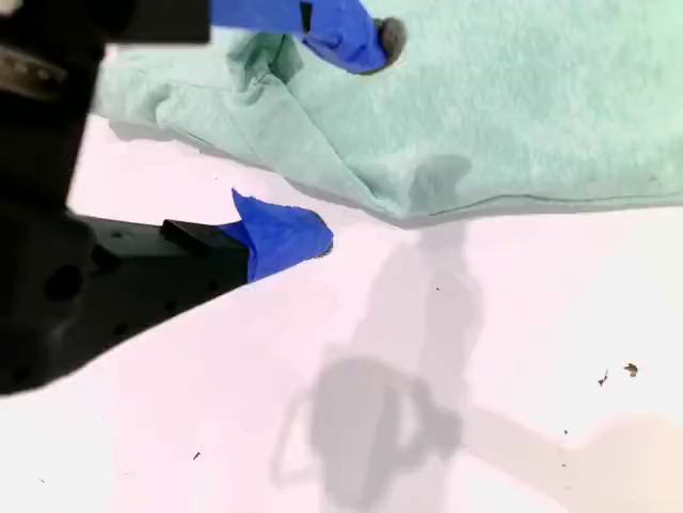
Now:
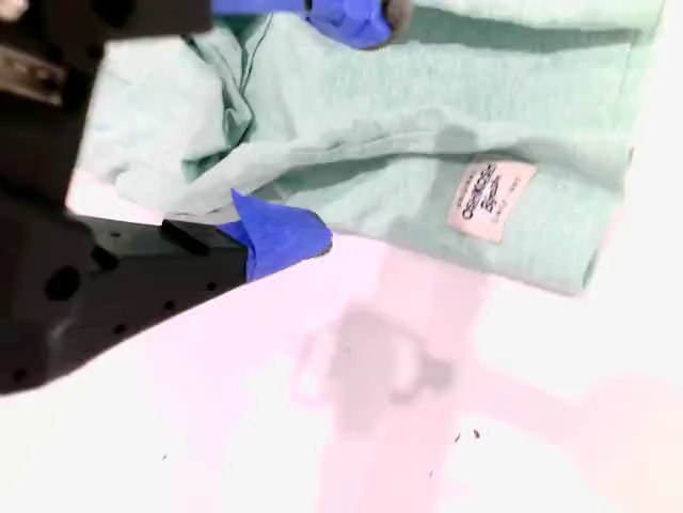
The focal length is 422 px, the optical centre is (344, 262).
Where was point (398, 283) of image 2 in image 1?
[521, 221]
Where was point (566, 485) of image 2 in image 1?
out of view
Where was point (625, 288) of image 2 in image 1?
out of view
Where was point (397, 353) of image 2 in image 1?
[521, 309]
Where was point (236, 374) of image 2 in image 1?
[276, 373]
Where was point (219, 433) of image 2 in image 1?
[243, 456]
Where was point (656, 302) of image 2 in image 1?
out of view
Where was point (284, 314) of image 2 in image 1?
[351, 286]
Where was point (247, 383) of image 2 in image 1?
[291, 382]
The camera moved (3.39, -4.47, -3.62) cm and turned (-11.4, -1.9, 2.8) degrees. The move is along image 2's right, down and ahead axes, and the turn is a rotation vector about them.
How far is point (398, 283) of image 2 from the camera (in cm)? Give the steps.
Same point in image 1: (521, 221)
Lens distortion: small
Without the rotation = (521, 221) rotated by (11.4, 1.9, -2.8) degrees = (541, 122)
Shift in y = 122 − 283 = -161 px
Pixels from centre = 122 − 262 = -140 px
Depth = (focal length × move down − pixels from centre × move ahead) ÷ shift = (422 × (-4.47) − (-140) × (-3.62)) ÷ (-161) = (-1886.34 − 506.8) ÷ (-161) = -2393.14 ÷ (-161) = 14.9 cm
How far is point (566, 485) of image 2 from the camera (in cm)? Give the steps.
Same point in image 1: out of view, so can't triangulate
Depth ≈ 11.8 cm
